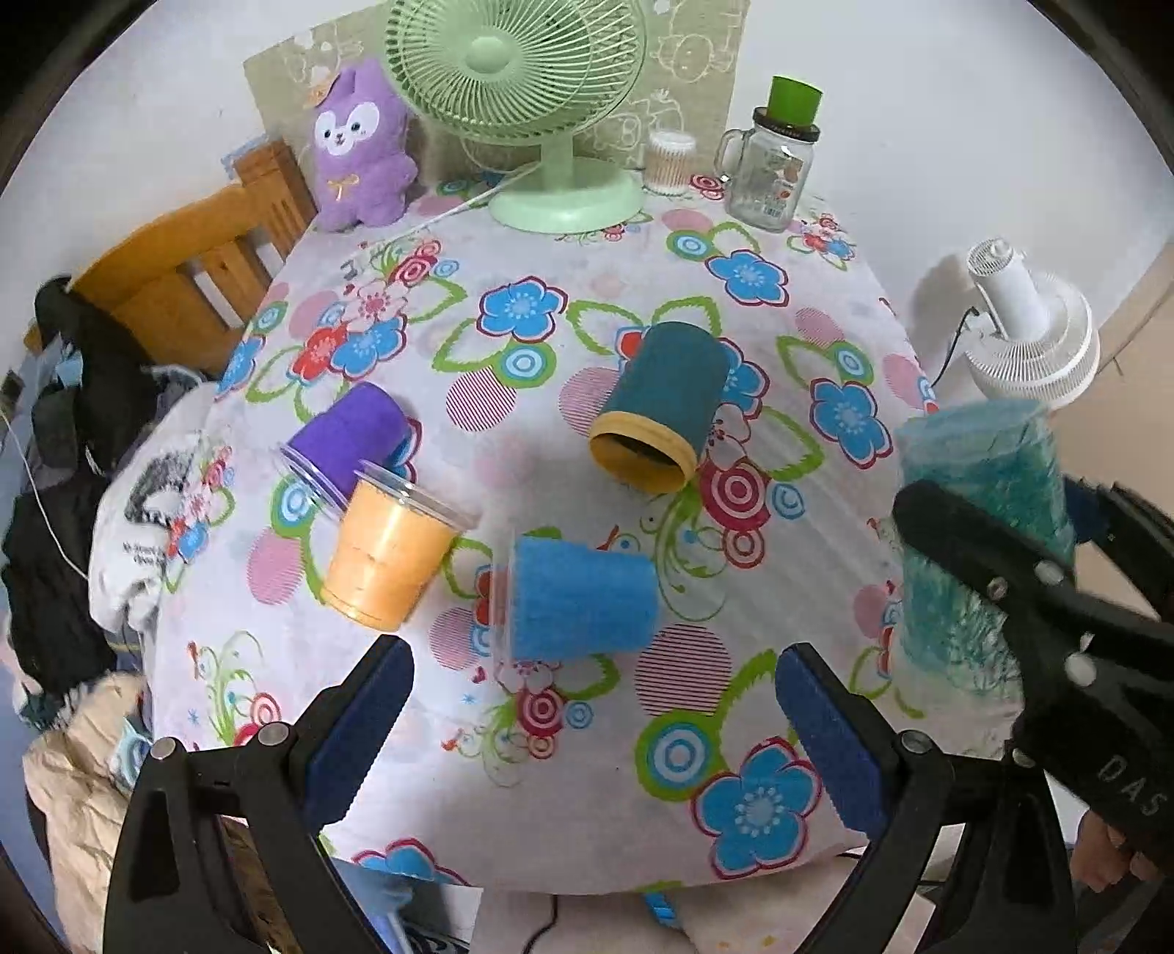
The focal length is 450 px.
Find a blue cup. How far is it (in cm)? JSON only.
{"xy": [580, 599], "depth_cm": 20.9}
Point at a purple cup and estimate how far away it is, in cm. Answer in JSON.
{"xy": [349, 441], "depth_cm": 24.6}
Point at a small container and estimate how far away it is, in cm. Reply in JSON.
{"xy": [670, 162], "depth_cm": 39.5}
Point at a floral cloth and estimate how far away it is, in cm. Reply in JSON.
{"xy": [514, 808], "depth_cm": 22.0}
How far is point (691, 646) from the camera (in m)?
0.258
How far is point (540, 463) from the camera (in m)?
0.301
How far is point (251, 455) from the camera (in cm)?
30.4
